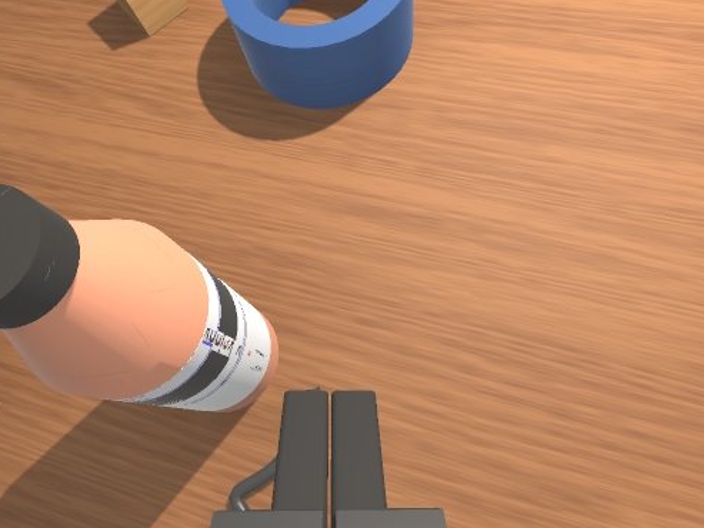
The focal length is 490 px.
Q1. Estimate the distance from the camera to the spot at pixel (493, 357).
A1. 22.8 cm

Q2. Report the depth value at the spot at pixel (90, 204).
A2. 28.2 cm

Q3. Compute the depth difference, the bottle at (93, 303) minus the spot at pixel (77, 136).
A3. -18.1 cm

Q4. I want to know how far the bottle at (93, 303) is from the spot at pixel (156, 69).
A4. 24.2 cm

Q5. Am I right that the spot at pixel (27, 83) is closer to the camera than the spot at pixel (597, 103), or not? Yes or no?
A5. No

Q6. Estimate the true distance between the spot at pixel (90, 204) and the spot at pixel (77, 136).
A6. 5.1 cm

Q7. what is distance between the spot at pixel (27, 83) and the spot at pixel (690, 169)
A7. 39.7 cm

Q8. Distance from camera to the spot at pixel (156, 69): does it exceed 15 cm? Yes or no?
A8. Yes

